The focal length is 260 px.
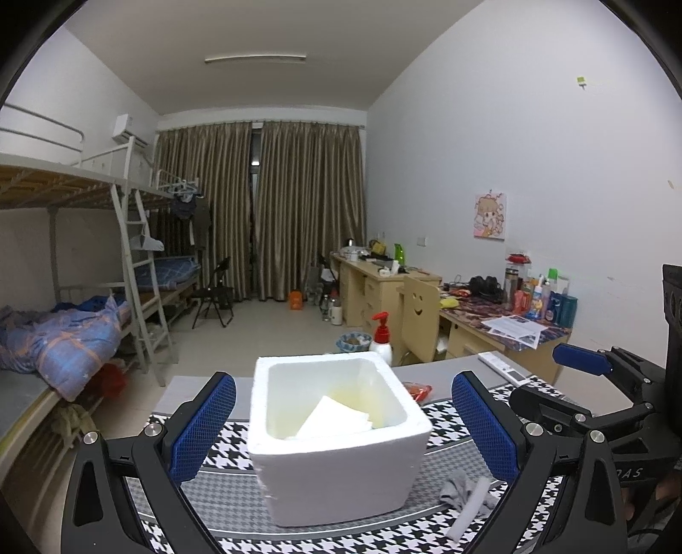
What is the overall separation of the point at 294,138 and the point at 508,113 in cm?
307.5

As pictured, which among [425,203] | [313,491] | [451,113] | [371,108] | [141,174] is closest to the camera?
[313,491]

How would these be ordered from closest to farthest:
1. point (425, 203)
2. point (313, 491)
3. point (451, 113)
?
1. point (313, 491)
2. point (451, 113)
3. point (425, 203)

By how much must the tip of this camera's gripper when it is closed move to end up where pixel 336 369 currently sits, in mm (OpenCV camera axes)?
(-10, 66, 224)

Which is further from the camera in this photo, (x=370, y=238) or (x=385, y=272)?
(x=370, y=238)

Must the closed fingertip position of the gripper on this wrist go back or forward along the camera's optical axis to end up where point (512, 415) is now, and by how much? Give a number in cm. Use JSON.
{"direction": "back", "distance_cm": 6.0}

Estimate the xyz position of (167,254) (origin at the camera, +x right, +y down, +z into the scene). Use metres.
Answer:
(-2.635, -0.639, 3.254)

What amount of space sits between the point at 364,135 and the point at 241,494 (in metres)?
4.357

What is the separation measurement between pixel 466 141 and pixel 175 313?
3.404m

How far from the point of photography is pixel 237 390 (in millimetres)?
513

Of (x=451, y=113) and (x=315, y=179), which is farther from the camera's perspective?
(x=315, y=179)

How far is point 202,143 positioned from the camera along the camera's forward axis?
298.8 centimetres

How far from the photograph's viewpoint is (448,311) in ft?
3.700

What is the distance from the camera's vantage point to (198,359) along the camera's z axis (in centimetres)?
199.6

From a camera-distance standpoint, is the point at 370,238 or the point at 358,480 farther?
the point at 370,238

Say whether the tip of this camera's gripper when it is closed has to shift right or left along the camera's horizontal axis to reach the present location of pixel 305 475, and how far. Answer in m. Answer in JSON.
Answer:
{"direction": "left", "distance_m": 0.034}

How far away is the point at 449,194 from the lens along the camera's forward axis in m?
1.870

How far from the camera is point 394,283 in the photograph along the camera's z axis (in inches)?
75.67

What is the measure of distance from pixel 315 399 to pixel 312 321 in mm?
2715

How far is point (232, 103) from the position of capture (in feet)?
9.552

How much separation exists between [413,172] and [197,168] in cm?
299.2

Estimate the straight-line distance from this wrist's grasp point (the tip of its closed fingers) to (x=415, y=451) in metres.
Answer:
0.163

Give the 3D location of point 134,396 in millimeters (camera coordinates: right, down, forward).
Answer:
(-1486, 708, 1320)

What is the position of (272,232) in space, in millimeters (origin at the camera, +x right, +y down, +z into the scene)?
(-1022, -924, 3598)

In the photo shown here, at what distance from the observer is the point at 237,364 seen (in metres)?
1.994

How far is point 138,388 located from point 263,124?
12.093 ft

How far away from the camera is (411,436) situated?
0.210m
